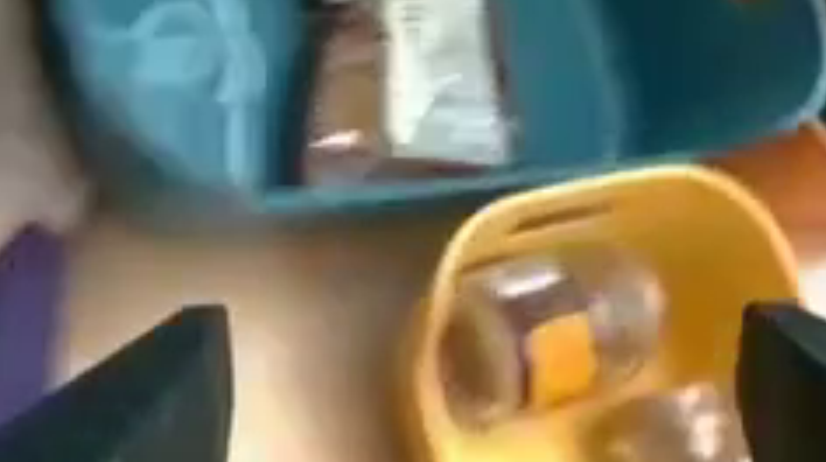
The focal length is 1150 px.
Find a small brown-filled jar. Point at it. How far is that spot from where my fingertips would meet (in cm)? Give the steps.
Where the fingertips would meet: at (484, 369), depth: about 10.9 cm
Small brown-filled jar: at (554, 330), depth: about 29.8 cm
Ahead = object depth - fingertip depth = 29.8 - 10.9 = 18.9 cm
Right of the fingertips: about 3.7 cm
Down from the fingertips: about 2.2 cm
Straight-line distance = sqrt(ahead^2 + right^2 + down^2) = sqrt(18.9^2 + 3.7^2 + 2.2^2) = 19.4 cm
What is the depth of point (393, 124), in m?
0.332
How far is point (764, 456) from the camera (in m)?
0.102
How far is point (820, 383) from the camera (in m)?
0.091
